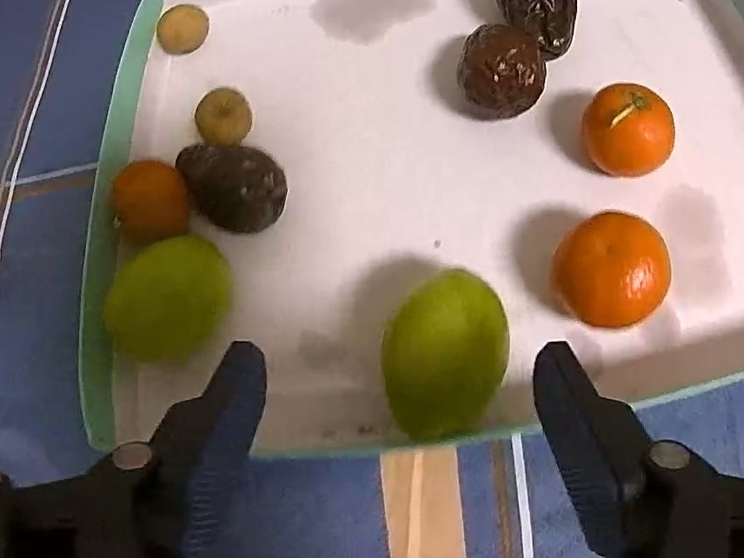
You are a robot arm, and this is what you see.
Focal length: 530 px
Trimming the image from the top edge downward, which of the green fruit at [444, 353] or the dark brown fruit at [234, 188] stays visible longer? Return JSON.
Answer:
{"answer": "the green fruit"}
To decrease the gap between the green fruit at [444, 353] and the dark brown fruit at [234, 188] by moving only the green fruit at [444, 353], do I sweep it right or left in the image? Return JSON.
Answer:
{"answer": "left"}
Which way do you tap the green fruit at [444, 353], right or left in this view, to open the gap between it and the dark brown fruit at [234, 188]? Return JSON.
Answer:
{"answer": "right"}
